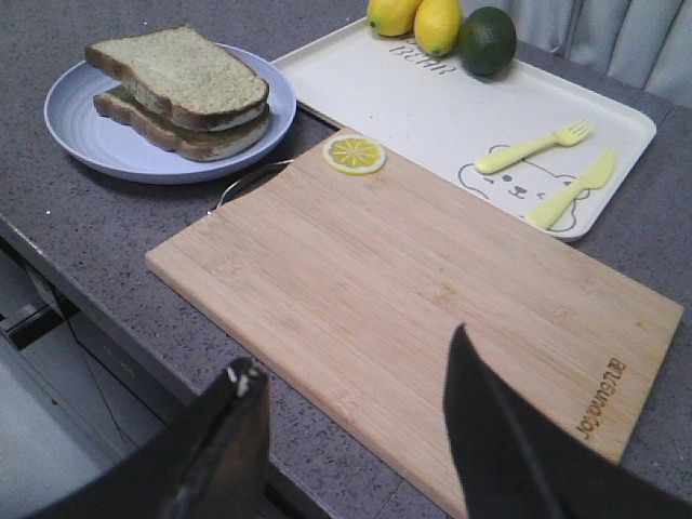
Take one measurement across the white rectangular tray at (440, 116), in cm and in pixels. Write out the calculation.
Actual size ≈ 37.5 cm
Edge pixels: (325, 37), (618, 185)
Apparent size = √((618 - 325)² + (185 - 37)²) = 328 px
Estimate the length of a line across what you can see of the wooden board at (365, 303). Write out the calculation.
Actual size ≈ 32.6 cm
Edge pixels: (205, 217), (625, 442)
Apparent size = √((625 - 205)² + (442 - 217)²) = 476 px
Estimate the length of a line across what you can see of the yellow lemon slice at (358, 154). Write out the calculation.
Actual size ≈ 5.8 cm
Edge pixels: (322, 154), (385, 154)
Apparent size = 385 - 322 = 63 px
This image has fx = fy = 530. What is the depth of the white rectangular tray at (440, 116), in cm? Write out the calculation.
Distance from the camera = focal length · actual size / apparent size = 530 · 37.5 / 328 = 60.6 cm
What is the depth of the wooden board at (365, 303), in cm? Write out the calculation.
Distance from the camera = focal length · actual size / apparent size = 530 · 32.6 / 476 = 36.3 cm
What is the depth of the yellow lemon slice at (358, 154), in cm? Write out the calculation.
Distance from the camera = focal length · actual size / apparent size = 530 · 5.8 / 63 = 48.8 cm
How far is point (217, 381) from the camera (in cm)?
9.8
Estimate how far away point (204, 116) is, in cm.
44.9
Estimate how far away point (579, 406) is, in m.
0.337
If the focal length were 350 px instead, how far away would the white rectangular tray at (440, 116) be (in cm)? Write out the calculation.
Distance from the camera = focal length · actual size / apparent size = 350 · 37.5 / 328 = 40.0 cm
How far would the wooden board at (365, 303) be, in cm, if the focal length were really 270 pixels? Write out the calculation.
Distance from the camera = focal length · actual size / apparent size = 270 · 32.6 / 476 = 18.5 cm
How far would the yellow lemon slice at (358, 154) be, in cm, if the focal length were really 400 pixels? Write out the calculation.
Distance from the camera = focal length · actual size / apparent size = 400 · 5.8 / 63 = 36.8 cm
